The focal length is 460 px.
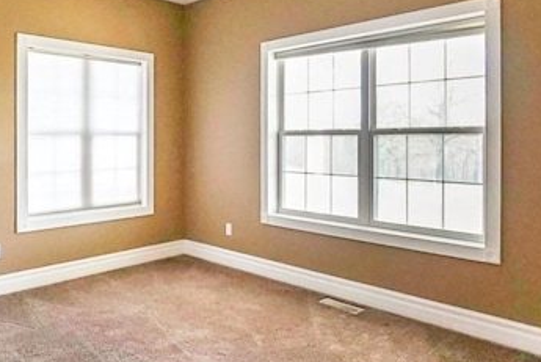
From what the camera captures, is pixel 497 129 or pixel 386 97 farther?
pixel 386 97

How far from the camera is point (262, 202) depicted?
4.57 metres

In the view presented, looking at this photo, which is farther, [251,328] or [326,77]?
[326,77]

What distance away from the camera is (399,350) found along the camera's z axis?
9.82 feet

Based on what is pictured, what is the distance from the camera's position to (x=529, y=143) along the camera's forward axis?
287 cm

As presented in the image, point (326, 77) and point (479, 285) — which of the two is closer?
point (479, 285)

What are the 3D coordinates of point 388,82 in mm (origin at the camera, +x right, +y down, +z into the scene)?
(943, -801, 3661)

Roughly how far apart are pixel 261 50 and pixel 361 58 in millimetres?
1090

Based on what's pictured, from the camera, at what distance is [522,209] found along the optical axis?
9.64 feet

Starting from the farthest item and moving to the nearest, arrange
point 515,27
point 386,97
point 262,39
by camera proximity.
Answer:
point 262,39 → point 386,97 → point 515,27

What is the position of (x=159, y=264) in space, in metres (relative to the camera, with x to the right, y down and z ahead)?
(-1.17, 0.85, 4.95)

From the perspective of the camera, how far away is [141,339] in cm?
317

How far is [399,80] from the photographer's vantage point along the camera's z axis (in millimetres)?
3592

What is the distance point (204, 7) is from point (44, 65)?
1.77 m

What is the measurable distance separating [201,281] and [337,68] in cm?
231

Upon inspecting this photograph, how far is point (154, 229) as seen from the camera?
5113 millimetres

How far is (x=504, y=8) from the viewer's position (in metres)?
2.89

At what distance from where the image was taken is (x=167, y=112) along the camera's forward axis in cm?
513

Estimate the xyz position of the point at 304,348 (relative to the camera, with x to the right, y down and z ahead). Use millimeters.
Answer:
(216, 1041, 3030)

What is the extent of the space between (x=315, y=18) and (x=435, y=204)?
1.87 meters

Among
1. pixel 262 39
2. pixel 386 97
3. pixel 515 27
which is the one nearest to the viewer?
pixel 515 27

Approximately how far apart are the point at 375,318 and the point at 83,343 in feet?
6.59

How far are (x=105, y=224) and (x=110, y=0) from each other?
2258mm
